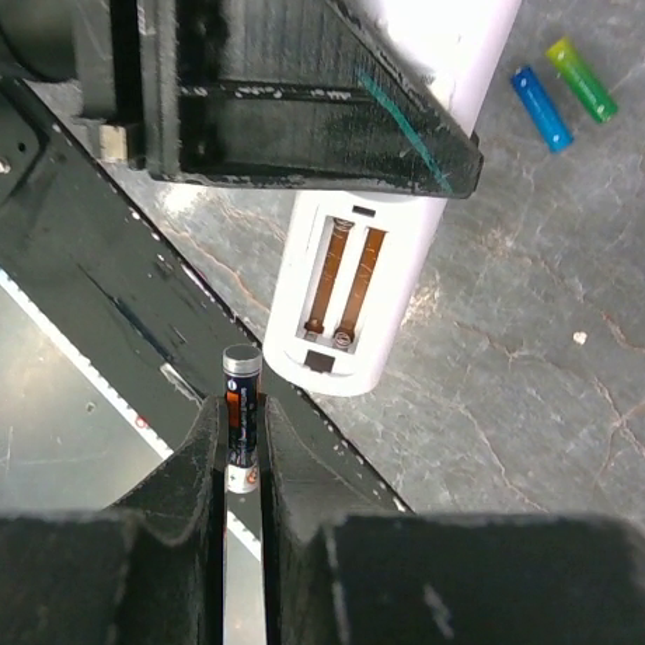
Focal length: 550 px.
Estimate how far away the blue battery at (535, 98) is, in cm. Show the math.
Actual span ~ 4.3 cm
Edge pixels: (518, 70), (564, 148)
Apparent span = sqrt((564 - 518)**2 + (148 - 70)**2) = 91 px
Distance = focal length * actual span / apparent span = 550 * 4.3 / 91 = 26.0 cm
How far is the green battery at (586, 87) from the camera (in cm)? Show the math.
Actual span ~ 4.2 cm
Edge pixels: (555, 44), (609, 118)
Apparent span = sqrt((609 - 555)**2 + (118 - 44)**2) = 92 px
Distance = focal length * actual span / apparent span = 550 * 4.2 / 92 = 25.1 cm
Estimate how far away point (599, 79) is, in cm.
25.5
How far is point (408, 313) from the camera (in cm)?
32.6
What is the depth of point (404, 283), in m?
0.174
